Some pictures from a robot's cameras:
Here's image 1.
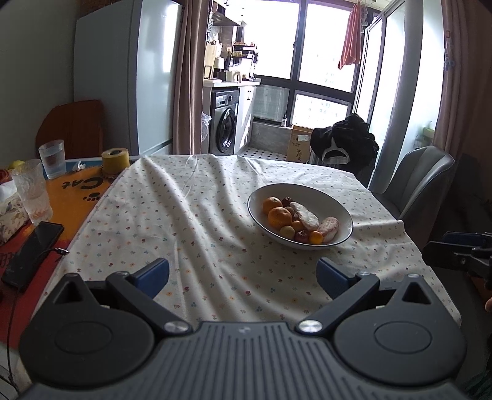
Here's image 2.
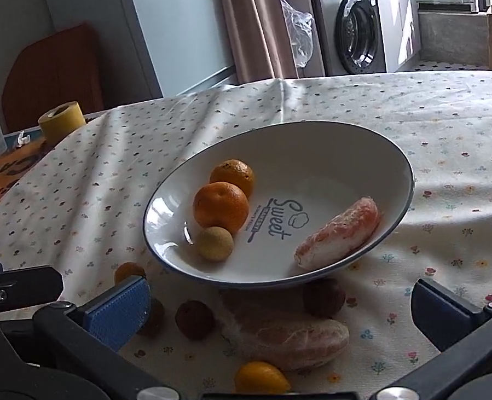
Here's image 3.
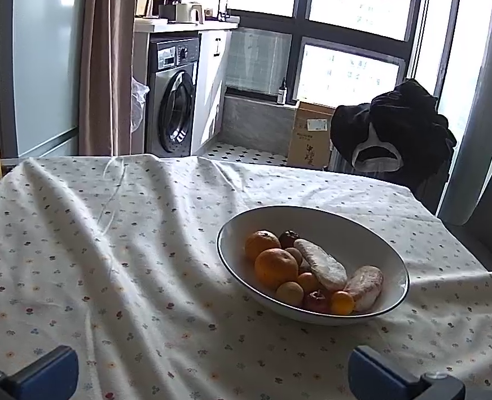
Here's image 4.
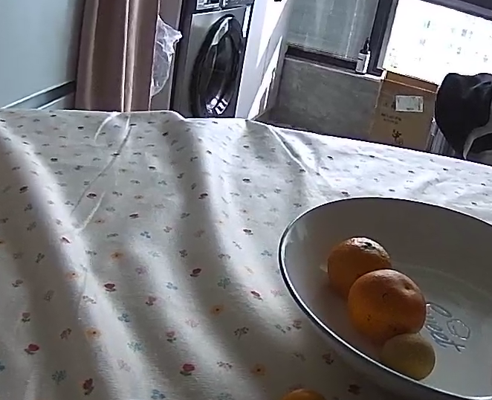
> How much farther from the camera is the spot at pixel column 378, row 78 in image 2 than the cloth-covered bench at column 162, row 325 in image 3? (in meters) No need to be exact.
0.18
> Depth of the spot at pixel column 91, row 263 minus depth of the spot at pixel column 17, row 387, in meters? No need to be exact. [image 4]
0.10
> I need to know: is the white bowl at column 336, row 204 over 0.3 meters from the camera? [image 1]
yep
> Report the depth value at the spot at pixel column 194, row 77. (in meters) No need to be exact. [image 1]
1.24
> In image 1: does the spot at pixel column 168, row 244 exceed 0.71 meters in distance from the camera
nope
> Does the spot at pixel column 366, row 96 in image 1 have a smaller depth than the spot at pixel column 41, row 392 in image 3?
nope
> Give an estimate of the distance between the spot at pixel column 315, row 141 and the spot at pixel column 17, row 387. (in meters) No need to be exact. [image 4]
0.43
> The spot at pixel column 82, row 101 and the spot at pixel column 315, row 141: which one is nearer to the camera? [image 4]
spot at pixel column 315, row 141
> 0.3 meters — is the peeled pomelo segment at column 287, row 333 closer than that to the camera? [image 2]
yep
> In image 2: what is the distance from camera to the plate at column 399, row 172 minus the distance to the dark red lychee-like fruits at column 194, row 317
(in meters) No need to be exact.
0.04
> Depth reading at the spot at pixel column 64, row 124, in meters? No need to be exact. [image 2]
0.64
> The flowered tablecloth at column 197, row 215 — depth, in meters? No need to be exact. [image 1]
0.44
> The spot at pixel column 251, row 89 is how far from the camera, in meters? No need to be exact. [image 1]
2.53
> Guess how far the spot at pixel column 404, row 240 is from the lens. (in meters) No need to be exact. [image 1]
0.43
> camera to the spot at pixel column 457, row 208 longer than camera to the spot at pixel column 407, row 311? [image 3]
yep
